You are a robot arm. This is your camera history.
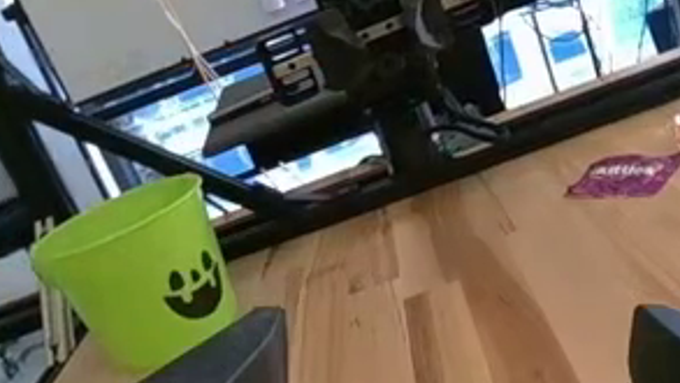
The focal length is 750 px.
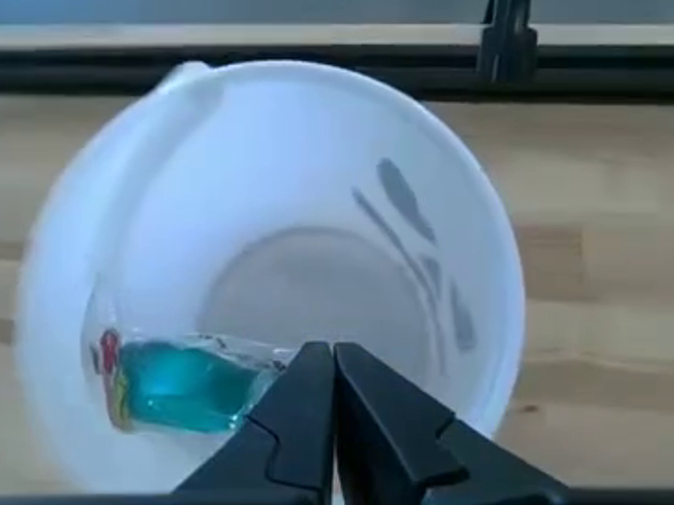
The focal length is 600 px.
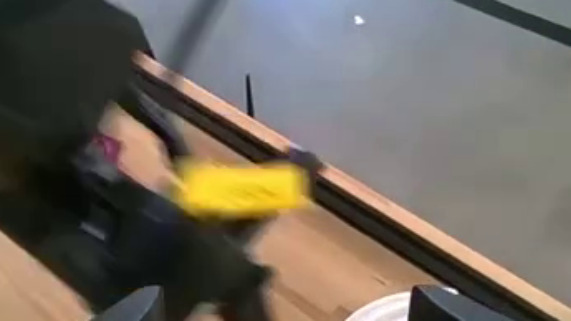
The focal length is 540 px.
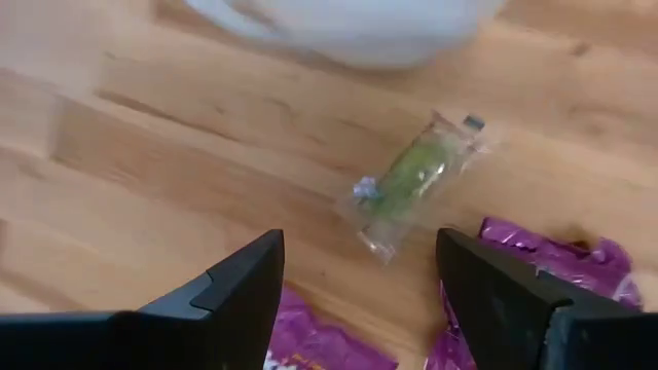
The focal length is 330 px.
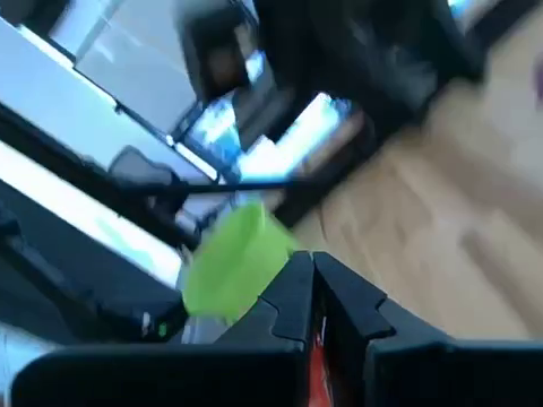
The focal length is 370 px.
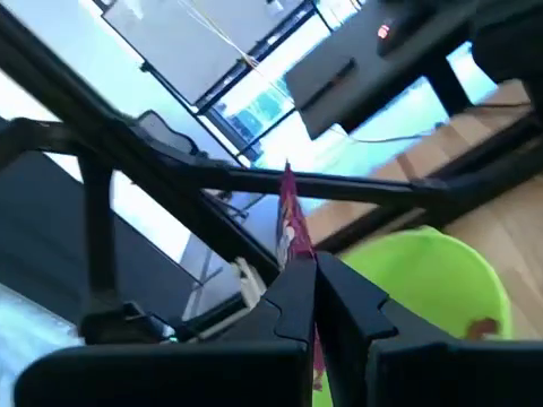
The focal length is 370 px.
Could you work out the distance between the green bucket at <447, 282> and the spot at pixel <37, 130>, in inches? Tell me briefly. Around 16.2 in.
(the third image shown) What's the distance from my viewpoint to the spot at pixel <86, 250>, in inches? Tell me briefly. Close to 8.6 in.
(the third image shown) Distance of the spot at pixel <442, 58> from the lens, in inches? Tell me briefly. About 71.7 in.
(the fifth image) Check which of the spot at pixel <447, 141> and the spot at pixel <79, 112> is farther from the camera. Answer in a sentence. The spot at pixel <79, 112> is the farther one.
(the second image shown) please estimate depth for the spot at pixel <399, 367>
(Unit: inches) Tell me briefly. Estimated at 10.5 in.
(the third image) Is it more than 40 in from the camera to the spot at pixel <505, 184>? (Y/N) Y
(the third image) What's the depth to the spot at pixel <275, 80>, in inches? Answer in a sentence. That's 72.3 in.
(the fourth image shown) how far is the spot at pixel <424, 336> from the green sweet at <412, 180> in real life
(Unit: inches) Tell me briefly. Around 3.1 in, point to point.
